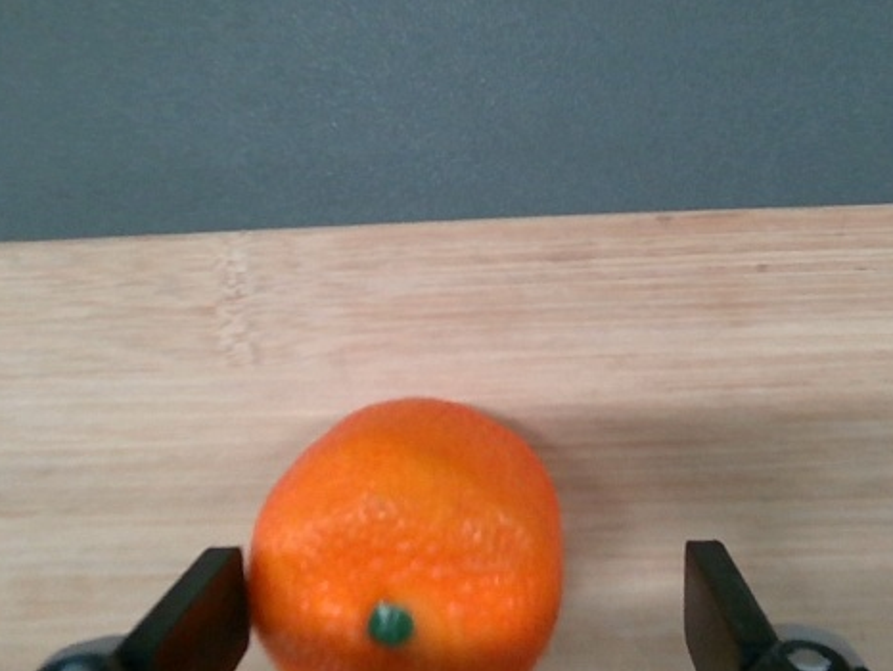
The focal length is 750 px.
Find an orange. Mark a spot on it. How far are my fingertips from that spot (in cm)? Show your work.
Where the fingertips would meet: at (470, 592), depth ≈ 16.4 cm
Orange: at (407, 568), depth ≈ 13.9 cm
Ahead = object depth − fingertip depth = 13.9 − 16.4 = -2.5 cm
Right of the fingertips ≈ -1.0 cm
Down from the fingertips ≈ -1.4 cm
Straight-line distance = √(ahead² + right² + down²) = √((-2.5)² + (-1.0)² + (-1.4)²) = 3.0 cm
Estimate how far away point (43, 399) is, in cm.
19.8
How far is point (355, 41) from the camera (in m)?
0.199
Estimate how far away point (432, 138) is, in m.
0.199
